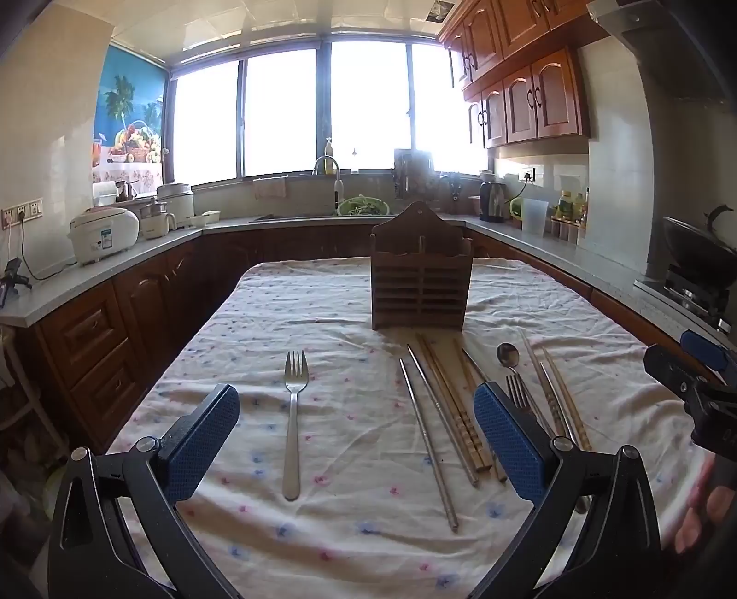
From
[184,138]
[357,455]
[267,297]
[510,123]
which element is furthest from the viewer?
[184,138]

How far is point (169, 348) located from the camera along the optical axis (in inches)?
42.33

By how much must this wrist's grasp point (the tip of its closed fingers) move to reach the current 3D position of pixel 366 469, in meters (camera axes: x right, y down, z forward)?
(0.010, 0.099, 0.070)

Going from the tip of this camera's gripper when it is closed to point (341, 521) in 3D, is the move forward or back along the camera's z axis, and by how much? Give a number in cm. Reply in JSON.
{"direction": "forward", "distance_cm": 2.5}

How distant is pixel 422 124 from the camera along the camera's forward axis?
5.931ft

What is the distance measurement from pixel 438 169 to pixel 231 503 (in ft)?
7.28

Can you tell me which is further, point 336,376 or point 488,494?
point 336,376

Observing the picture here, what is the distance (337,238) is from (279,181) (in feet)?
2.46

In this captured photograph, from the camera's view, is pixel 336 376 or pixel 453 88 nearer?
pixel 336 376

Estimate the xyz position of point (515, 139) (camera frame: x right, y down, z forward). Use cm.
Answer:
(84.6, -85.6, 113.9)

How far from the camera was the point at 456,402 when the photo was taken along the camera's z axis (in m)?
0.27

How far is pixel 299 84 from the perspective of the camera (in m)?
1.68

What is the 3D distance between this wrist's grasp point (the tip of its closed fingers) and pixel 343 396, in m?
0.17

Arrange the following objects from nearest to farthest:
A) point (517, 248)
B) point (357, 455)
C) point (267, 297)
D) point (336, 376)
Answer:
point (357, 455), point (336, 376), point (267, 297), point (517, 248)

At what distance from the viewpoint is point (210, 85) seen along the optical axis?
1.60 metres

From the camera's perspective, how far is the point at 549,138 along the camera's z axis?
89.8cm

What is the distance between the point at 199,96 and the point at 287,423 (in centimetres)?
258.6

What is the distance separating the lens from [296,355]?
0.34m

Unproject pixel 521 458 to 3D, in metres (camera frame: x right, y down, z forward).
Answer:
(0.049, 0.046, 0.063)

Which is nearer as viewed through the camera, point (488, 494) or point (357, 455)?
point (488, 494)

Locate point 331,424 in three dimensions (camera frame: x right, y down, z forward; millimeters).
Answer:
(-21, 113, 247)

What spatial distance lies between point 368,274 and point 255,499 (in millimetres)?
540

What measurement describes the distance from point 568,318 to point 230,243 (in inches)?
58.07

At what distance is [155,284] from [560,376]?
51.64 inches

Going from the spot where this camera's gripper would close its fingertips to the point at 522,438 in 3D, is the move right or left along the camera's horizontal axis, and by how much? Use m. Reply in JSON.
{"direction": "right", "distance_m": 0.049}

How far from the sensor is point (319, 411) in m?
0.26

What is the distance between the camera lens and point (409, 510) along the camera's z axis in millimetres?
162
